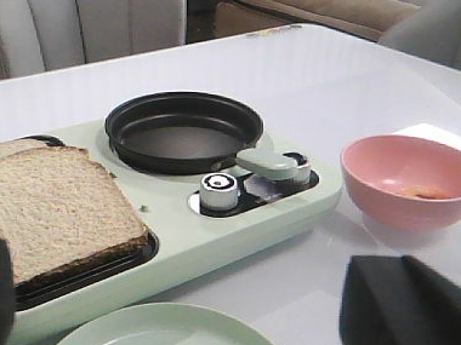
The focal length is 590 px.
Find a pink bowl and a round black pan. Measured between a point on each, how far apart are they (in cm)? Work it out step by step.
Pink bowl: at (411, 182), depth ≈ 62.9 cm
Round black pan: at (176, 133), depth ≈ 64.6 cm
Offset across the image ≈ 25.3 cm
Depth offset = 64.6 − 62.9 = 1.7 cm
Straight-line distance = √(offset across the image² + depth offset²) = √(25.3² + 1.7²) = 25.4 cm
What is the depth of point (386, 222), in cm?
55.4
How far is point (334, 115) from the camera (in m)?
0.823
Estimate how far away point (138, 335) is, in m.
0.448
